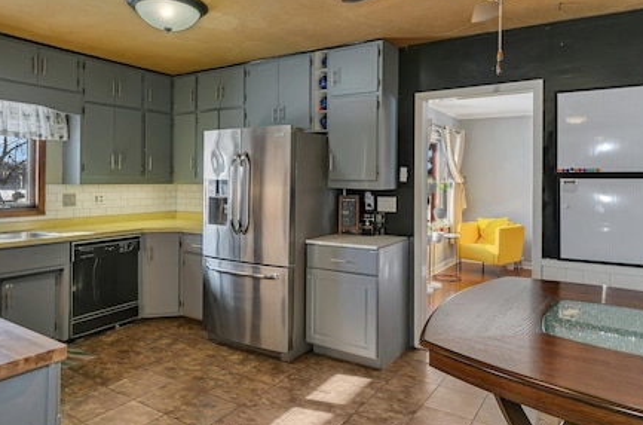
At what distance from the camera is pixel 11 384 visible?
49.5 inches

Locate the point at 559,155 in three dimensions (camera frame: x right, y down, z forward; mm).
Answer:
(1640, -399, 3001)

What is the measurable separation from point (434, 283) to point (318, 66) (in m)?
3.48

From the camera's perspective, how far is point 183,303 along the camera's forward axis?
435 cm

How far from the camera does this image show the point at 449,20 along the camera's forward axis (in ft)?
9.58

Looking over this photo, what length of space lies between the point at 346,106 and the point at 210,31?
46.9 inches

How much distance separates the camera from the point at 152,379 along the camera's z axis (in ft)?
10.2

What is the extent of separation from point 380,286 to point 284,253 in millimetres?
757

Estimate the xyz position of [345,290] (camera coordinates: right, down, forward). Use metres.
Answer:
(0.18, 0.57, 3.36)

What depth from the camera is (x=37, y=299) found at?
136 inches

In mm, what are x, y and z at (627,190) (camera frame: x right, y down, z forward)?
(1967, -144, 2807)

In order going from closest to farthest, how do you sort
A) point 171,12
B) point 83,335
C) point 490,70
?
point 171,12
point 490,70
point 83,335

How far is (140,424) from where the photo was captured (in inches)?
102

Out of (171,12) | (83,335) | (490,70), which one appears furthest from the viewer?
(83,335)

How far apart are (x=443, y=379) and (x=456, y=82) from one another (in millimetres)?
2176

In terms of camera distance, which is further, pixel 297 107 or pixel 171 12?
pixel 297 107

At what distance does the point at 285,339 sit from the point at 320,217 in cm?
97

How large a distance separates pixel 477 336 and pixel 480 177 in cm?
647

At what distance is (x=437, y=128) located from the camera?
21.3 ft

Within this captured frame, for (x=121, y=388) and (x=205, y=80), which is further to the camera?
(x=205, y=80)

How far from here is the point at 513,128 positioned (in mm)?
7049

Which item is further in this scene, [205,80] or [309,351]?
[205,80]

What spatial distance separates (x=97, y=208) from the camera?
441 centimetres
